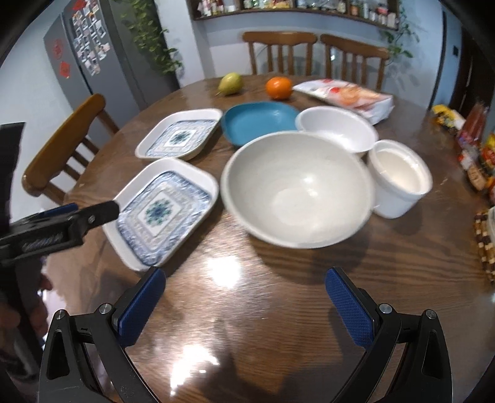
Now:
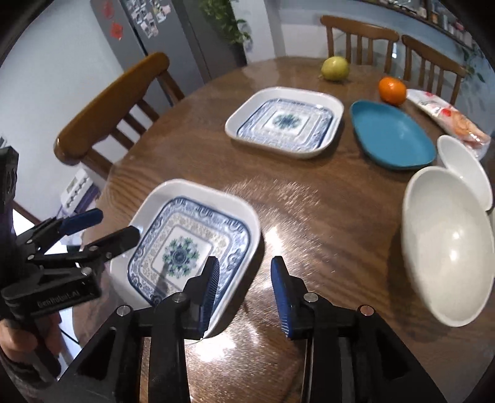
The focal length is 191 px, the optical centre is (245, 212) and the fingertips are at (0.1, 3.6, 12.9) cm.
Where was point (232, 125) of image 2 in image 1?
[142, 149]
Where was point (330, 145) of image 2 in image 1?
[202, 146]
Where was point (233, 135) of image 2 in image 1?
[141, 156]
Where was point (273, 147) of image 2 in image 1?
[166, 158]
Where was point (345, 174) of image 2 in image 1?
[213, 164]
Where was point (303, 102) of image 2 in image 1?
[196, 119]
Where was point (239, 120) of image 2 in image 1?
[148, 144]
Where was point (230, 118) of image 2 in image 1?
[140, 144]
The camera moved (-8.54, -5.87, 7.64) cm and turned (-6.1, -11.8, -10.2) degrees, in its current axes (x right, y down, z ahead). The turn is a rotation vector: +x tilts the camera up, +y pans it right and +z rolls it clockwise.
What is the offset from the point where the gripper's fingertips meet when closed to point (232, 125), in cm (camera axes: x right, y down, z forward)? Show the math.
Match in image 1: (142, 149)
Lens distortion: too large to triangulate
Depth ≈ 25.1 cm
Right of the camera ≈ -1.9 cm
Down from the camera ≈ -12.3 cm
From the fingertips = (right, down, depth) - fingertips = (-1.9, -12.3, 25.1) - (0.1, 3.6, 12.9) = (-2.0, -15.9, 12.2) cm
Would the fingertips close on that exact spot? no
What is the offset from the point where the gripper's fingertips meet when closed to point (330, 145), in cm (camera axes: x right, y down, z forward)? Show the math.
Match in image 1: (202, 146)
Lens distortion: too large to triangulate
Depth ≈ 21.5 cm
Right of the camera ≈ 10.7 cm
Down from the camera ≈ -8.5 cm
From the fingertips = (right, down, depth) - fingertips = (10.7, -8.5, 21.5) - (0.1, 3.6, 12.9) = (10.6, -12.1, 8.6) cm
Would the fingertips close on that exact spot? no
